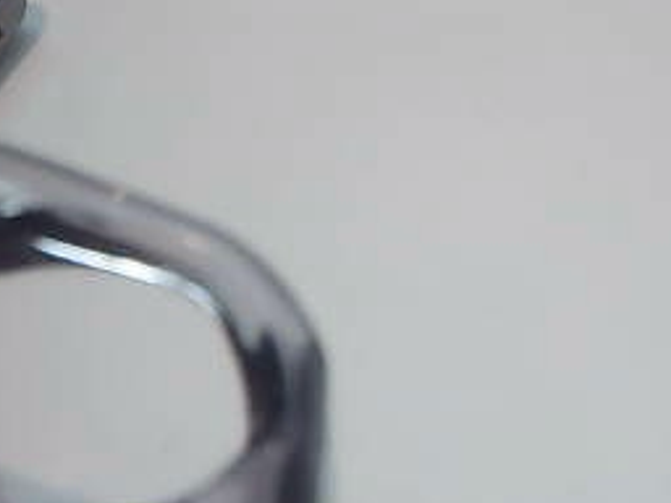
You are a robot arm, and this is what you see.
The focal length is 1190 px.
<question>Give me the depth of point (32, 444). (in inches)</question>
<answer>7.4 in.</answer>
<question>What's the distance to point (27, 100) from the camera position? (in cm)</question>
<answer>24.9 cm.</answer>
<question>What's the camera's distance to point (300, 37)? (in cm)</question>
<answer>25.2 cm.</answer>
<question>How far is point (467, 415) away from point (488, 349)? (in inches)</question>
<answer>0.5 in.</answer>
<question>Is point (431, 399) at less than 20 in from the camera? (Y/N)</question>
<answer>Y.</answer>
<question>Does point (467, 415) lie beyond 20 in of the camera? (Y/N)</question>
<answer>N.</answer>
